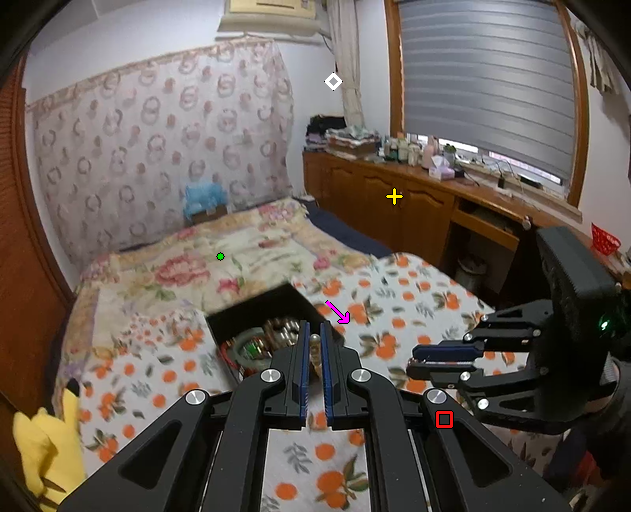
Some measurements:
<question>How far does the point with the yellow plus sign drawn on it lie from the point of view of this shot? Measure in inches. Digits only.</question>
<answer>57.9</answer>
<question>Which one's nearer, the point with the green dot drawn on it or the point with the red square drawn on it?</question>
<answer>point with the red square drawn on it</answer>
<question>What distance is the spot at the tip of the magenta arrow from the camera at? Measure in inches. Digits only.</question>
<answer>13.9</answer>
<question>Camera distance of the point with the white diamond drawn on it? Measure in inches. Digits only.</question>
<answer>73.3</answer>
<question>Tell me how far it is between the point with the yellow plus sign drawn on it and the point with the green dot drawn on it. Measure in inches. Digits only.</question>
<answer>43.8</answer>
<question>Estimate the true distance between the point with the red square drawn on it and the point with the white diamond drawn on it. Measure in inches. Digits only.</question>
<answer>102.7</answer>
